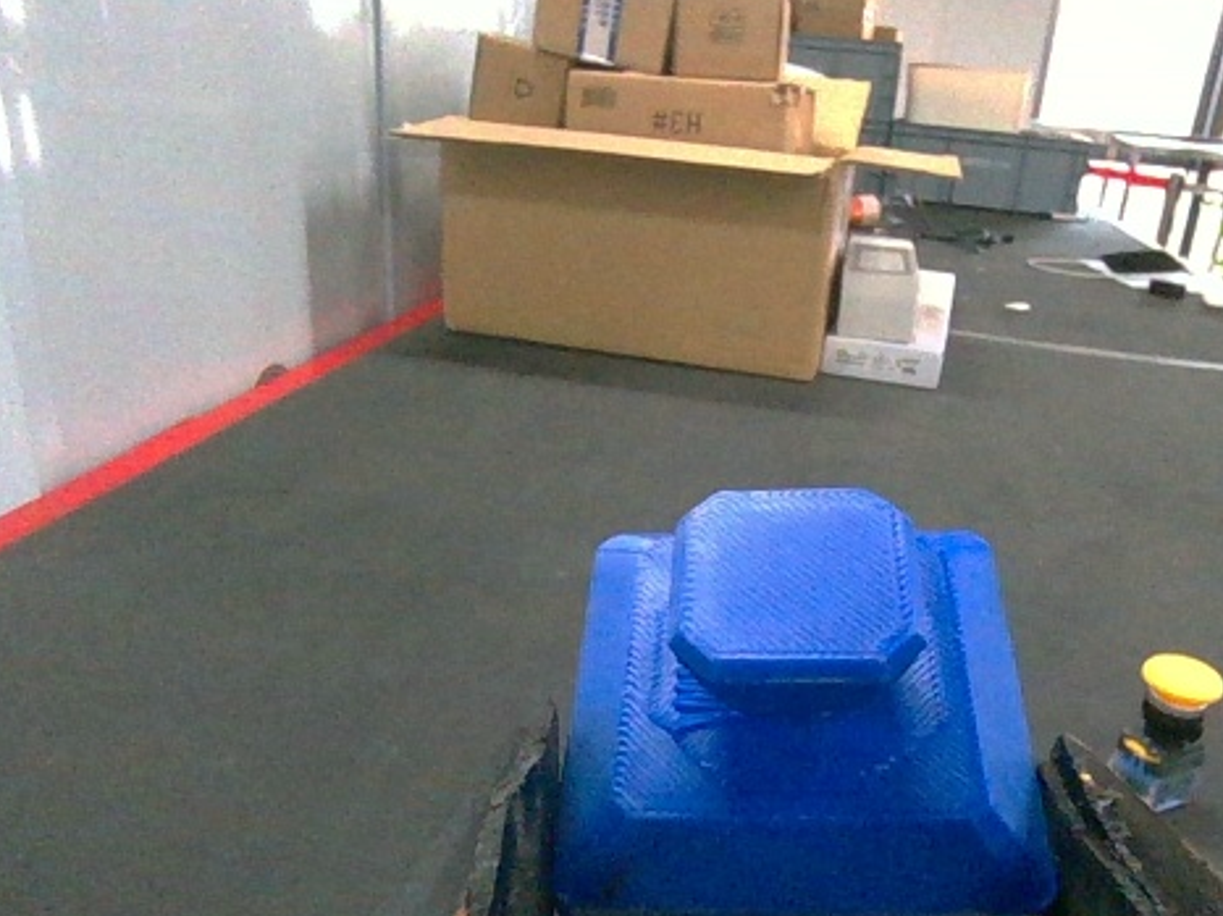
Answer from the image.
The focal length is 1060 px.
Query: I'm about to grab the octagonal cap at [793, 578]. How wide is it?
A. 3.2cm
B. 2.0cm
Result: B.
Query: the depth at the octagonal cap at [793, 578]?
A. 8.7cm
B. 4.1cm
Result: A.
